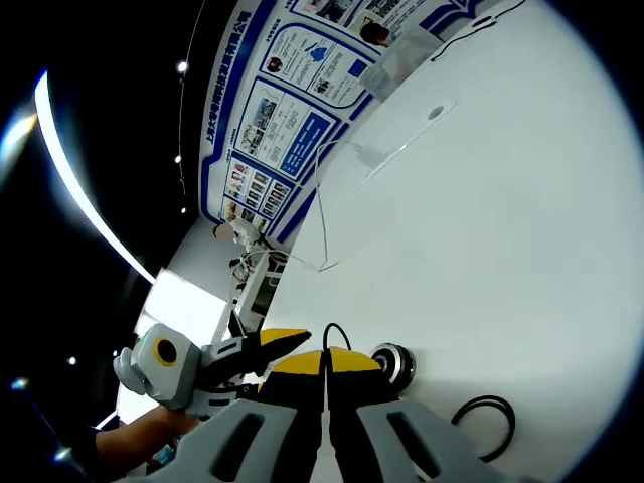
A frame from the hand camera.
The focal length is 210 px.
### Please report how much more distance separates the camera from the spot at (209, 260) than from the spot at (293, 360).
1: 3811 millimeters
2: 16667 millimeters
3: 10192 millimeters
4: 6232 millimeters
1

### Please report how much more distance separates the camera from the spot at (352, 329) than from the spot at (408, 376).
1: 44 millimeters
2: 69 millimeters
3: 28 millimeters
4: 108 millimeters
4

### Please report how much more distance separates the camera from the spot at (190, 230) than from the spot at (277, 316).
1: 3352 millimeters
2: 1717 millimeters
1

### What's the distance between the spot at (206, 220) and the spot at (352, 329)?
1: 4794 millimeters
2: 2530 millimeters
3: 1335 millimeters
1

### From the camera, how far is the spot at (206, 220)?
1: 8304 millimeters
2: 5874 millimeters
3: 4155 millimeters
3

